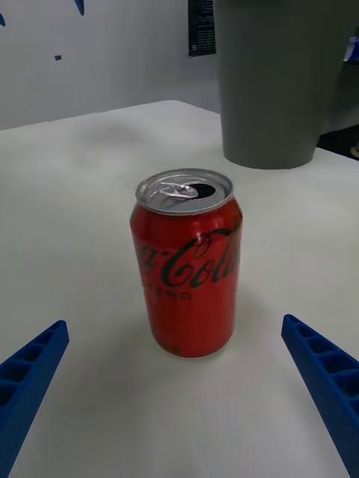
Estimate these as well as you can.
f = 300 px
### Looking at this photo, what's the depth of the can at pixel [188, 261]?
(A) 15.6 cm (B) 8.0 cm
A

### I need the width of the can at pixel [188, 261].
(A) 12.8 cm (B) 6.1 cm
B

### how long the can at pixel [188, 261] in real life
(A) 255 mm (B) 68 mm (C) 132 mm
C

